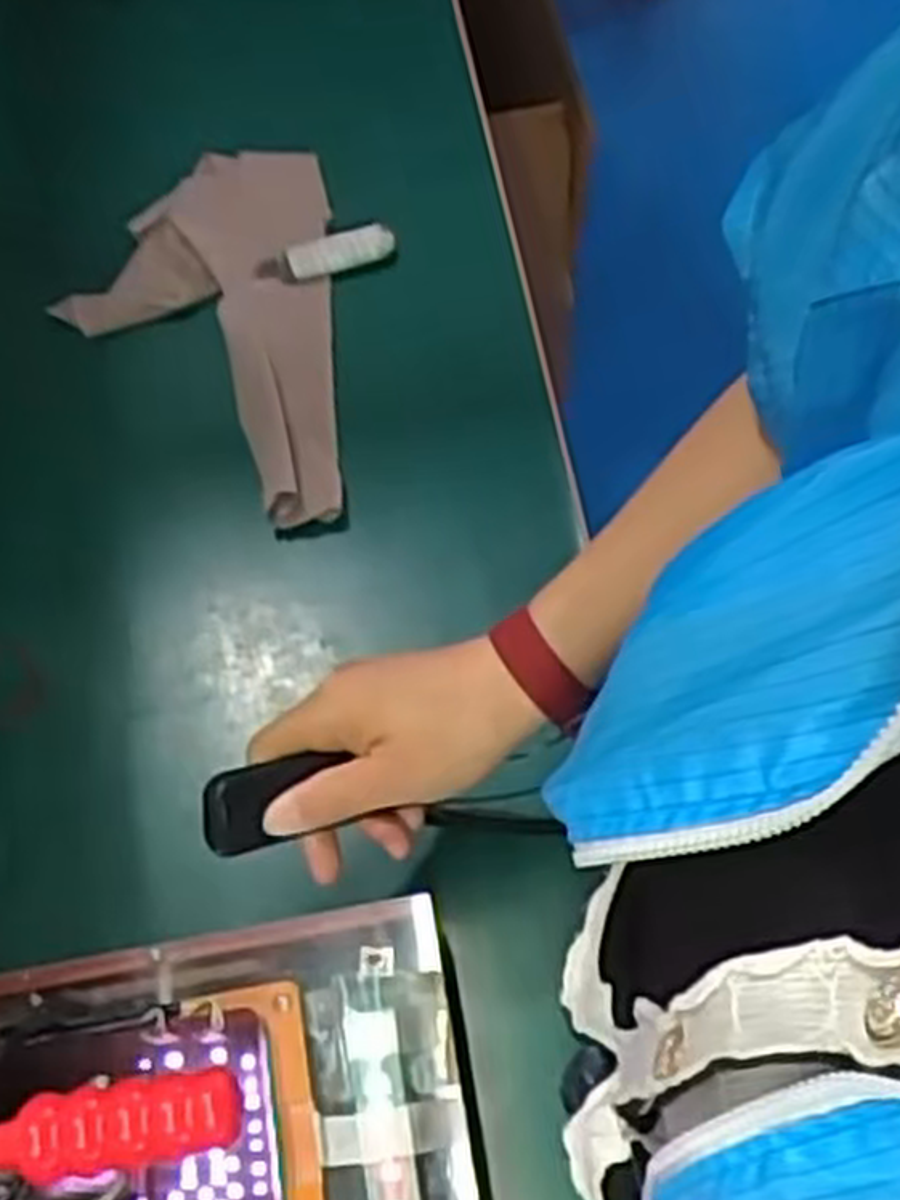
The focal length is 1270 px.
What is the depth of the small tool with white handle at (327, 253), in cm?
75.9
